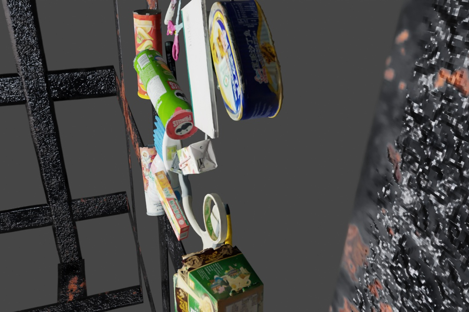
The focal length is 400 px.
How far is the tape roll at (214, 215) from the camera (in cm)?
68.2
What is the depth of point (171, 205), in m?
0.94
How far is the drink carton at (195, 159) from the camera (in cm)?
73.4
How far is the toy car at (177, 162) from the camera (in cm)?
85.5
